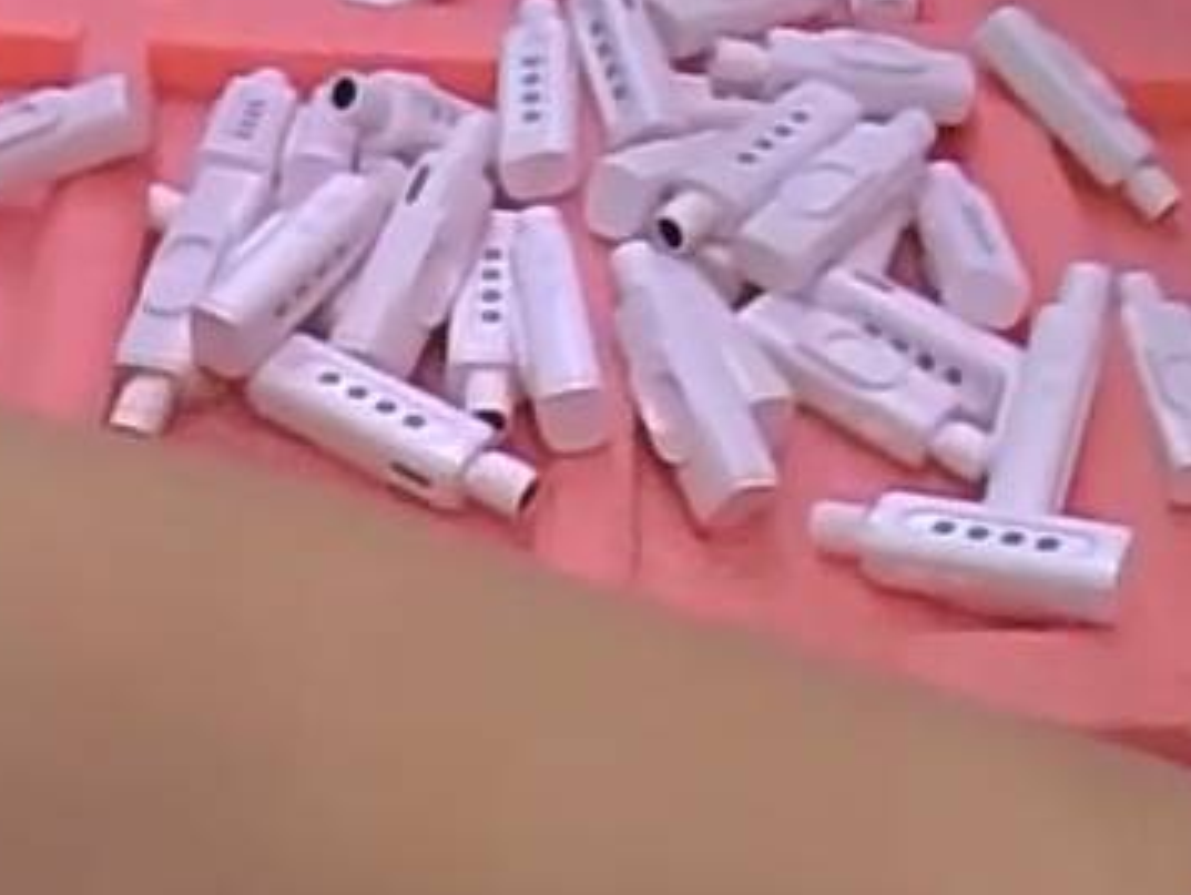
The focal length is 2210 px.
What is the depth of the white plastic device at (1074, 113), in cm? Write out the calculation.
Edge pixels: (987, 14), (1175, 208)
Actual size ~ 5.9 cm
Apparent size = sqrt((1175 - 987)**2 + (208 - 14)**2) = 270 px
Distance from the camera = focal length * actual size / apparent size = 2210 * 5.9 / 270 = 48.3 cm
